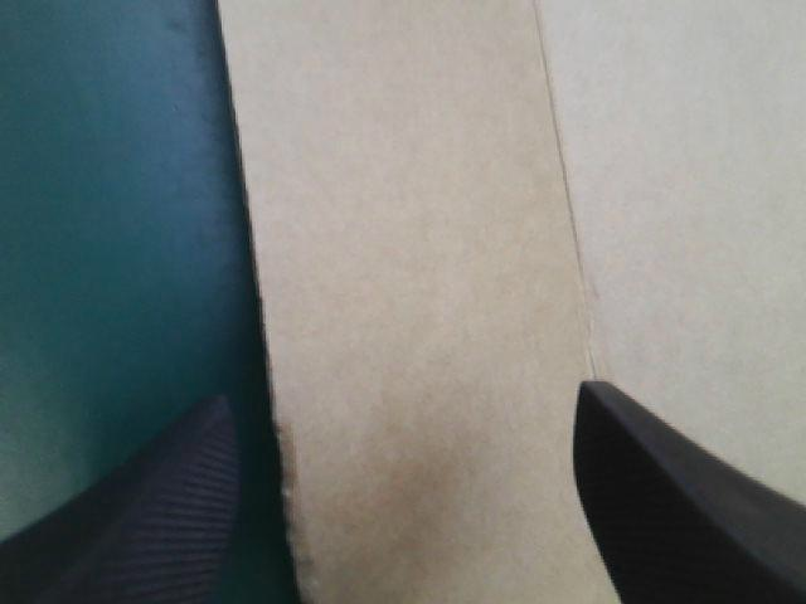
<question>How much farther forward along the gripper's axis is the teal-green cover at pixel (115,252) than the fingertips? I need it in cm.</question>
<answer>3.8cm.</answer>
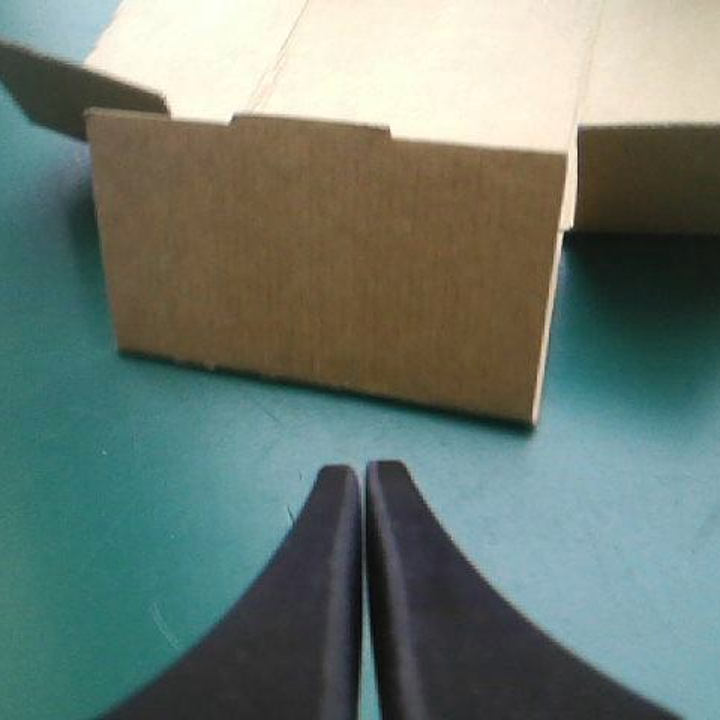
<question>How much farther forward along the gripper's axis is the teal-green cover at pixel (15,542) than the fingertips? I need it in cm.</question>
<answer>9.9cm.</answer>
